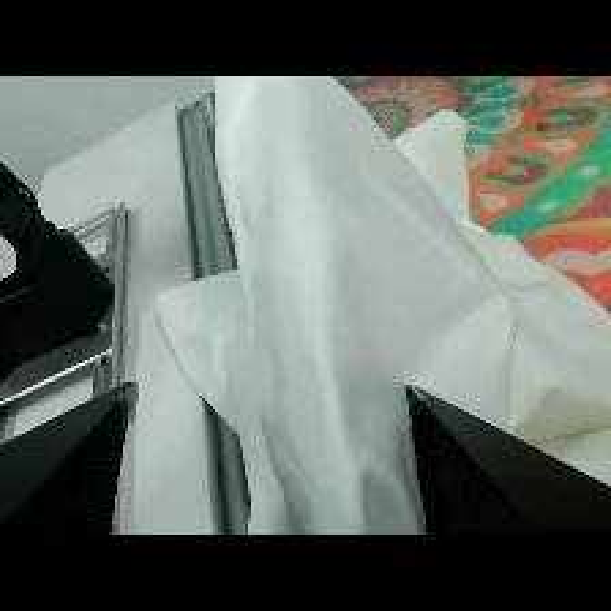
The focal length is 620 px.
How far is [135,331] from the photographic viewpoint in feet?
2.02

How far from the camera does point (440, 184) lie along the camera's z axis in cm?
53.5

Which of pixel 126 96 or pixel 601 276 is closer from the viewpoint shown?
pixel 601 276

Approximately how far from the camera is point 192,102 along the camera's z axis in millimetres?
1093

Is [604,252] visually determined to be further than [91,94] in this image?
No

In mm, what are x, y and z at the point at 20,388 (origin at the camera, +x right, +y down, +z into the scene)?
(-235, 48, 601)

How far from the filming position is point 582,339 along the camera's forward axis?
1.117 ft

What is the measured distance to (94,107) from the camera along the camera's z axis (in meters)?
1.09

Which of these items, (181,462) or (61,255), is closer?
(181,462)

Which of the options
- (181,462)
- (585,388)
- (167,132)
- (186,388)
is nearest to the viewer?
(181,462)

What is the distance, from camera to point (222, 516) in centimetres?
41.8

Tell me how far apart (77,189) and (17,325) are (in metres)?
0.46

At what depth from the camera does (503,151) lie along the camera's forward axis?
53.5cm

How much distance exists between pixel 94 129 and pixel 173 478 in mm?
1071

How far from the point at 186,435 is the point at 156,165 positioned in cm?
54.0

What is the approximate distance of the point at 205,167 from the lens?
0.82 m

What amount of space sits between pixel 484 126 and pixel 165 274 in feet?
1.13

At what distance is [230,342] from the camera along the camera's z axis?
53.4 cm

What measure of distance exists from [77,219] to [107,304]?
12.17 inches

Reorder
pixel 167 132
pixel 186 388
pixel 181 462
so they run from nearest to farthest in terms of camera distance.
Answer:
pixel 181 462 < pixel 186 388 < pixel 167 132

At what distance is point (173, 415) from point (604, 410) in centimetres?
30.6

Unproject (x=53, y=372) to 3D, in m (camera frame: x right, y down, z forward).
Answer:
(-0.203, 0.032, 0.598)

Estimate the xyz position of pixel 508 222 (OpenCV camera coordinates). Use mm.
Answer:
(183, -88, 470)
